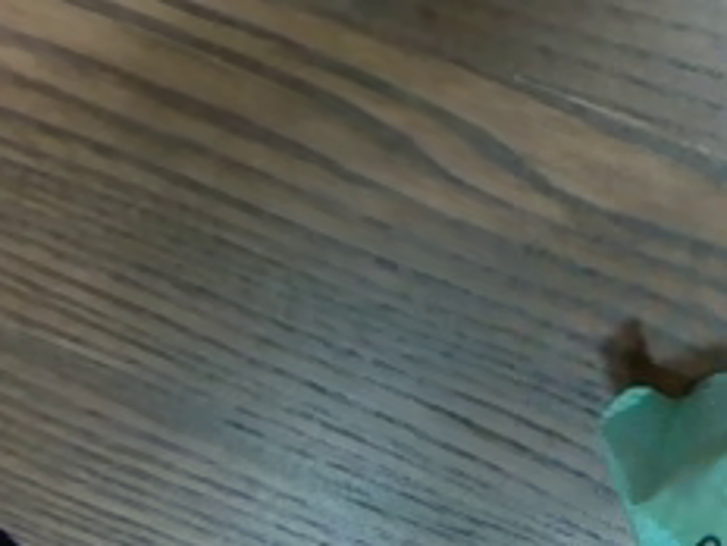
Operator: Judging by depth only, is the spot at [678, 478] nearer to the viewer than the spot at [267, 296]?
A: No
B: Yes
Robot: B
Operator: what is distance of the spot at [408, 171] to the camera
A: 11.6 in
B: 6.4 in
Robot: B
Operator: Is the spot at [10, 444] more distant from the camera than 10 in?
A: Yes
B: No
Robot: B
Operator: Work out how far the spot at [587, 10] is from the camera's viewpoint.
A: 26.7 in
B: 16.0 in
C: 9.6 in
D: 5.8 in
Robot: D
